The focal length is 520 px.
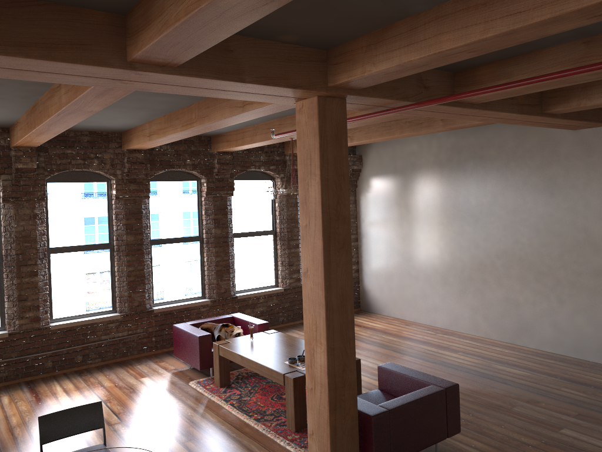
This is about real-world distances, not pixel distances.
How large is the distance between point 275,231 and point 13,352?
452 cm

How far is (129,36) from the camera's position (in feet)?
9.53

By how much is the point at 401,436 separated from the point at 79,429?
2.44m

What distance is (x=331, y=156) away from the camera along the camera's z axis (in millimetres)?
3998

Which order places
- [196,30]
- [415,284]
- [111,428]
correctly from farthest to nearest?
[415,284]
[111,428]
[196,30]

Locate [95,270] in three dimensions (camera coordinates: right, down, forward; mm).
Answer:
(-3045, 1014, 7718)

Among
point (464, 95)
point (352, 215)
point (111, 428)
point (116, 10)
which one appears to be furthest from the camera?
point (352, 215)

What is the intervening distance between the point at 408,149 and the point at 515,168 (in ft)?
7.00

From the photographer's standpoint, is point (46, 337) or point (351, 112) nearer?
point (351, 112)

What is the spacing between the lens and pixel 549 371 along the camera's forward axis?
659cm

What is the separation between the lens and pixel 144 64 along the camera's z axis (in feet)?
9.93

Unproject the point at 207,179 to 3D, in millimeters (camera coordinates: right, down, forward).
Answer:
(-1534, -364, 8575)

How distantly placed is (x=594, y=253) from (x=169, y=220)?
6209 millimetres

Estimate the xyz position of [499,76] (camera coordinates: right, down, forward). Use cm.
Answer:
(164, -104, 431)

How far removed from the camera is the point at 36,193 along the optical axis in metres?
7.07

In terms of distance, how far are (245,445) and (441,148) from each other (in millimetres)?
5795

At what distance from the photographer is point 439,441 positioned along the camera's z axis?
451 cm

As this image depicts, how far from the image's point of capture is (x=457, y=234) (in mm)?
8588

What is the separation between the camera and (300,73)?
12.1 feet

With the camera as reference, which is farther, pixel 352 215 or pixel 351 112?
pixel 352 215

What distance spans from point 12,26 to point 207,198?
6095 millimetres

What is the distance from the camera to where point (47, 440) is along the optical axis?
3324mm

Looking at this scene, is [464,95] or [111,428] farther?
[111,428]
